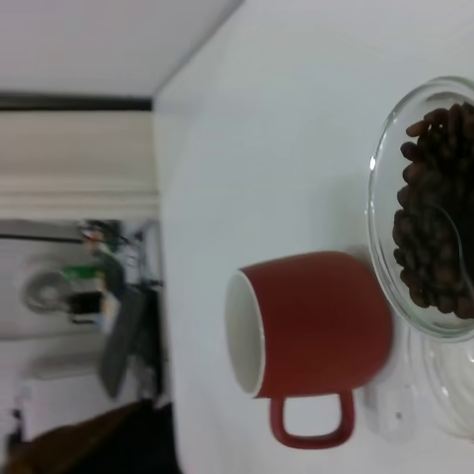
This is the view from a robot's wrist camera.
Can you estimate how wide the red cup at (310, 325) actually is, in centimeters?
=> 10.5 cm
